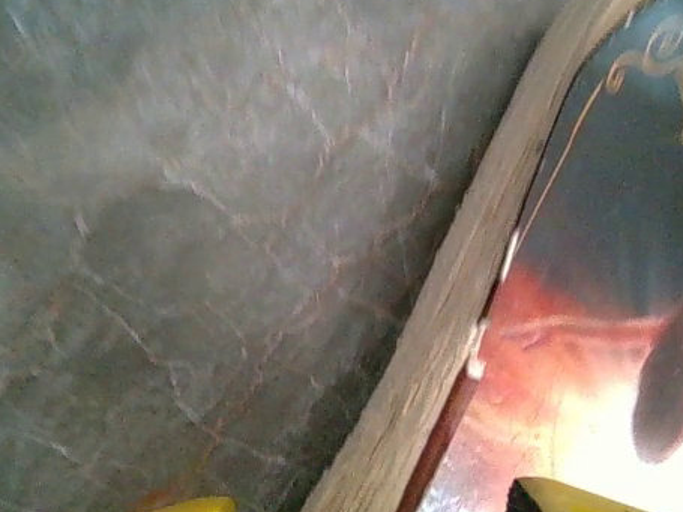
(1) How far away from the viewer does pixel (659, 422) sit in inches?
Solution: 5.0 in
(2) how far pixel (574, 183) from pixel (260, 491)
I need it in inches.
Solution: 3.3 in
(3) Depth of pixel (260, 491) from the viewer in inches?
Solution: 4.2 in
